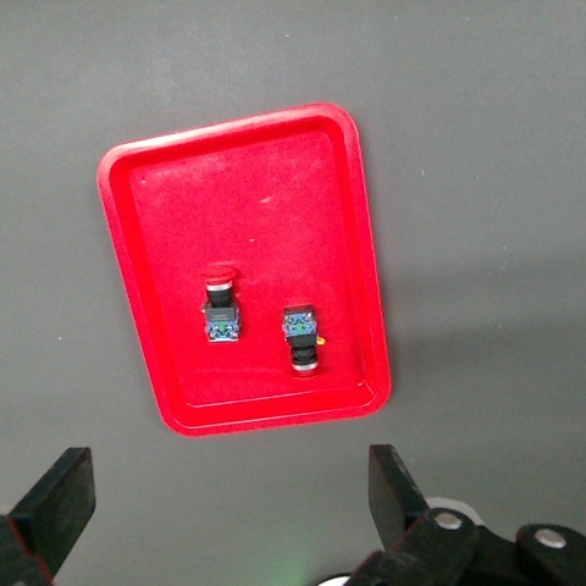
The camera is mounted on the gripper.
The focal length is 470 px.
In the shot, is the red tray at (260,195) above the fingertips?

yes

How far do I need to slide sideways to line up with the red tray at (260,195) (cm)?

right 0.8

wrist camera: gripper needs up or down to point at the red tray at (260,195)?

up

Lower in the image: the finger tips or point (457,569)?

point (457,569)

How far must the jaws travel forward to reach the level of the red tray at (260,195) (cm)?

34.3

